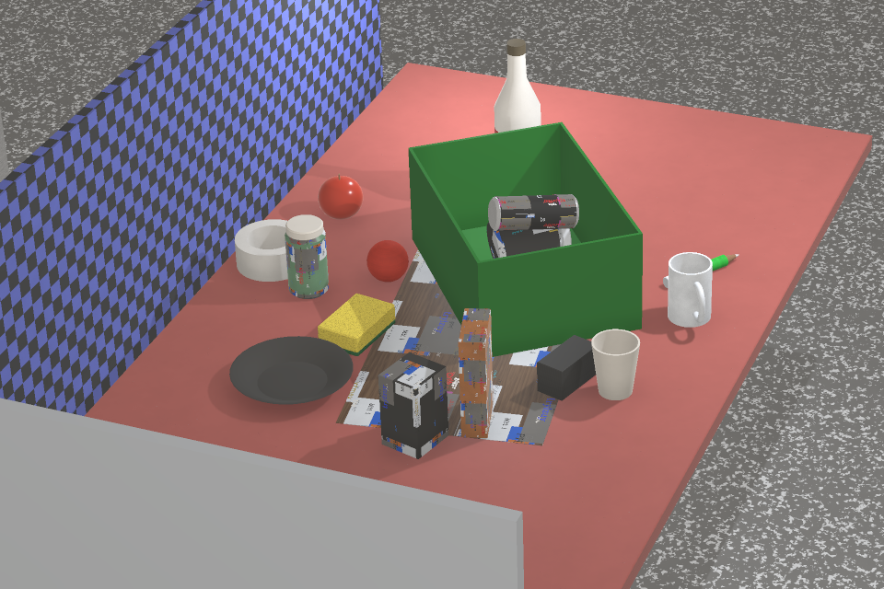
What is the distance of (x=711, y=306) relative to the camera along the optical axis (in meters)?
3.99

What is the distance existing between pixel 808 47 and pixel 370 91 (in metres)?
1.97

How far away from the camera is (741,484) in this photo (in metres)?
4.85

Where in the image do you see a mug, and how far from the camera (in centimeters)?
(690, 289), 390.9 centimeters

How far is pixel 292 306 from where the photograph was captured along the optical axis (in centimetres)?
403.2

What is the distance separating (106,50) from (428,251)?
8.588 feet

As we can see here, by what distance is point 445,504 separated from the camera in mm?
2916

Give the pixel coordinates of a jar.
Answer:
(307, 257)

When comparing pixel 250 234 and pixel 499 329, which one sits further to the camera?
pixel 250 234

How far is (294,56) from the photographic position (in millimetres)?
4407

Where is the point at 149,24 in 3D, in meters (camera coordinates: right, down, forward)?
(-0.757, -0.700, 6.638)

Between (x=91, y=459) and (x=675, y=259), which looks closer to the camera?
(x=91, y=459)

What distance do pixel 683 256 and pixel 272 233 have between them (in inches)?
26.90

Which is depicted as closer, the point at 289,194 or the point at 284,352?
the point at 284,352

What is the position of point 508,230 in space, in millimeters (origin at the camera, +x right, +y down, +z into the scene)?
(103, -99, 3963)

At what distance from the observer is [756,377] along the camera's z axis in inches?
202.91

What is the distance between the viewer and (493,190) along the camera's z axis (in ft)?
13.74

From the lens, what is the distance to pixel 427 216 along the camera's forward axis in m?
4.06

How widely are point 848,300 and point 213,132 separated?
1758mm
